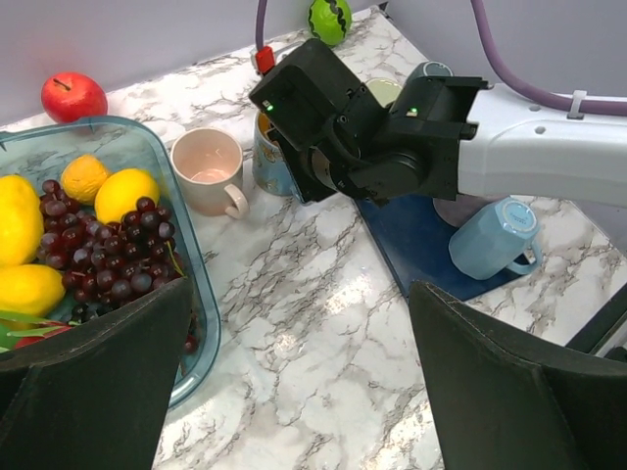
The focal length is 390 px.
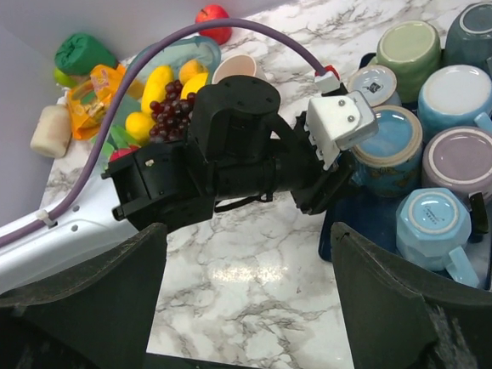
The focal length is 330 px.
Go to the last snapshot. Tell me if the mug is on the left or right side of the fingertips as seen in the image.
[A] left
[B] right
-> B
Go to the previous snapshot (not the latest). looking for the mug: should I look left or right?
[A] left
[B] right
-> A
